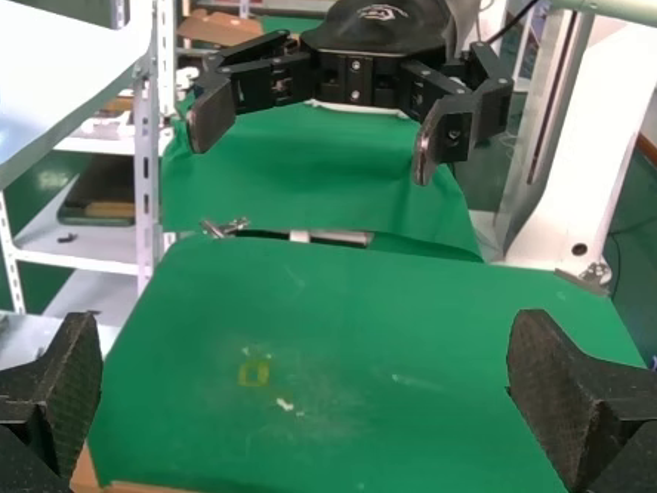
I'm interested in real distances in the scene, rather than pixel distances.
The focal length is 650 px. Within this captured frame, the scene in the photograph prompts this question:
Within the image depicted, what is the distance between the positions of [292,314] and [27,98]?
0.39m

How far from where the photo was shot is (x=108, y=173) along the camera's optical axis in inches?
77.19

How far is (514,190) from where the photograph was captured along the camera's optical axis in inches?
82.72

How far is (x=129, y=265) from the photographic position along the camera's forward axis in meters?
1.62

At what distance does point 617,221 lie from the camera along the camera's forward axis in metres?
3.08

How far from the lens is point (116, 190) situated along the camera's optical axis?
1.88 m

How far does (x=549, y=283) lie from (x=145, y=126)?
1.856 ft

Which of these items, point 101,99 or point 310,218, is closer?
point 101,99

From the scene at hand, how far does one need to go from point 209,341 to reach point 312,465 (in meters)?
0.20

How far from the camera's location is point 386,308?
0.81m

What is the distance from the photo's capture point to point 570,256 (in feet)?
6.72

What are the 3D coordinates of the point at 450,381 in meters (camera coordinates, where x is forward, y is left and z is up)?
(0.708, -0.130, -0.147)

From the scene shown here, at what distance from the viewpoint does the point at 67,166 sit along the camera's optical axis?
284.6 centimetres

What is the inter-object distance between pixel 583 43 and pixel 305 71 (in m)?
1.65

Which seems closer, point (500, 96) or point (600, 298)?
point (500, 96)

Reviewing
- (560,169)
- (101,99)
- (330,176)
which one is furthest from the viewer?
(560,169)

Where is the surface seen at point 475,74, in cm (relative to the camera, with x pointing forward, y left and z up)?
(32.3, -6.9, 8.2)

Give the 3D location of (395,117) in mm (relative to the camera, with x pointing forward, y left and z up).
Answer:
(1462, -142, 281)

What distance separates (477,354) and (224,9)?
1.92m

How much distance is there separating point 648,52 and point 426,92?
1.65 metres

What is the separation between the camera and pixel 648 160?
12.301 ft

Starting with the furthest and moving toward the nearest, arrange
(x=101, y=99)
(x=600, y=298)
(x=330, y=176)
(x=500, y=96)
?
(x=330, y=176), (x=600, y=298), (x=101, y=99), (x=500, y=96)

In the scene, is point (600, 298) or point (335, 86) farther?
point (600, 298)
